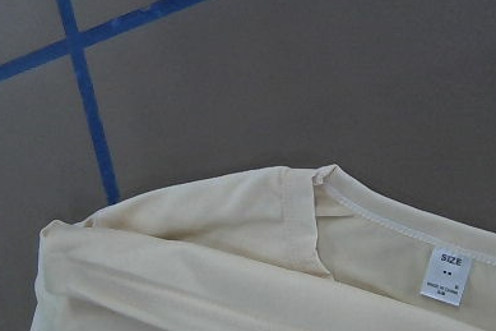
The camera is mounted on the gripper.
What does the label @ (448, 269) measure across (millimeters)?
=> ~20 millimeters
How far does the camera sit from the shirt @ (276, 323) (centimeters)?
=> ~32.4 centimeters
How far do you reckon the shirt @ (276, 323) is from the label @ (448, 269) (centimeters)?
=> ~9.8 centimeters
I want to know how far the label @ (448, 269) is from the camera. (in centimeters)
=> ~30.5 centimeters
